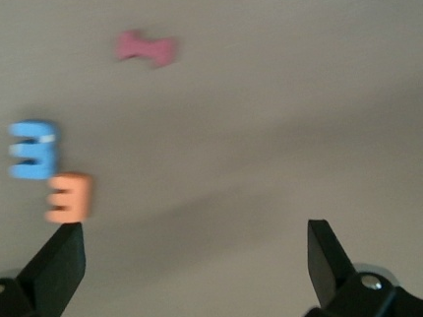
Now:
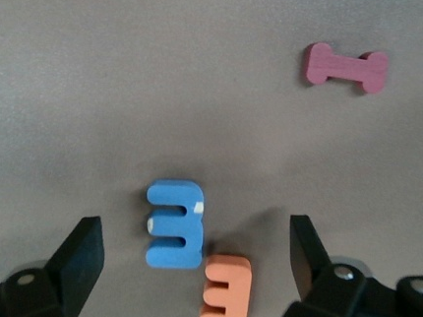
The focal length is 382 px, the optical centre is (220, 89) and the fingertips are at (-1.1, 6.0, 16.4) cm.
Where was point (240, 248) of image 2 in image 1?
[81, 168]
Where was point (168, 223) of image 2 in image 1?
[26, 148]
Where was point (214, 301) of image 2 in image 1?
[60, 202]
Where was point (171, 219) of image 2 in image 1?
[28, 145]
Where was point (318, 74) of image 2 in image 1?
[126, 52]
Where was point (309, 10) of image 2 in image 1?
[119, 8]
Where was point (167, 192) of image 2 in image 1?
[25, 128]
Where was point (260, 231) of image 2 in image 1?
[95, 157]
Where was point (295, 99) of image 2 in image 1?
[111, 69]
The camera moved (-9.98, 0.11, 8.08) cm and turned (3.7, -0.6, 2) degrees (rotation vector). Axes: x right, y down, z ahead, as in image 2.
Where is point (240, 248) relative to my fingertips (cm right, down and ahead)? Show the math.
In image 1: (81, 168)
Lens distortion: small
Corrected for the turn = (81, 168) rotated by (-3.7, 0.6, -2) degrees = (87, 199)
Disparity in x = 87 - 240 = -153 px
Pixels from centre = 87 - 220 = -133 px
Depth = (focal length × move right - pixels from centre × move ahead) / disparity = (382 × (-9.98) - (-133) × 8.08) / (-153) = (-3812.36 - (-1074.64)) / (-153) = -2737.72 / (-153) = 17.9 cm
Right of the camera = (x - centre x) × depth / focal length = (240 - 220) × 17.9 / 382 = 0.9 cm
Down from the camera = (y - centre y) × depth / focal length = (248 - 89) × 17.9 / 382 = 7.5 cm
From the fingertips = (right, down, depth) - fingertips = (0.9, 7.5, 17.9) - (-1.1, 6.0, 16.4) = (2.0, 1.5, 1.5) cm
Would the fingertips close on that exact spot? maybe
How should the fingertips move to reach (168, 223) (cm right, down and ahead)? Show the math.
In image 1: (26, 148)
Lens distortion: small
Corrected for the turn = (26, 148) rotated by (-3.7, 0.6, -2) degrees = (31, 180)
Disparity in x = 31 - 168 = -137 px
Pixels from centre = 31 - 220 = -189 px
Depth = (focal length × move right - pixels from centre × move ahead) / disparity = (382 × (-9.98) - (-189) × 8.08) / (-137) = (-3812.36 - (-1527.12)) / (-137) = -2285.24 / (-137) = 16.7 cm
Right of the camera = (x - centre x) × depth / focal length = (168 - 220) × 16.7 / 382 = -2.3 cm
Down from the camera = (y - centre y) × depth / focal length = (223 - 89) × 16.7 / 382 = 5.9 cm
From the fingertips = (right, down, depth) - fingertips = (-2.3, 5.9, 16.7) - (-1.1, 6.0, 16.4) = (-1.2, -0.1, 0.3) cm
Would the fingertips close on that exact spot? yes
